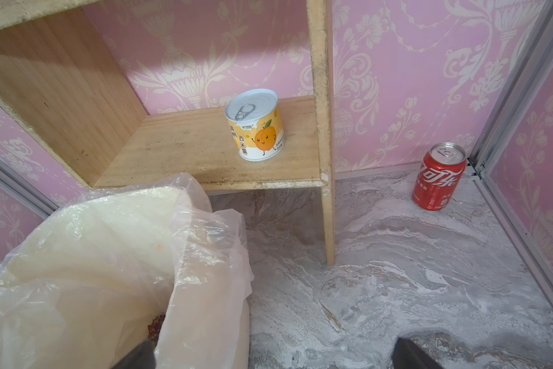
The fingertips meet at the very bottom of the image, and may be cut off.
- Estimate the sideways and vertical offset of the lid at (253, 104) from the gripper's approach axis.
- left 1.1 inches and up 2.5 inches
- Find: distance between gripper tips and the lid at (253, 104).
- ~12.0 inches
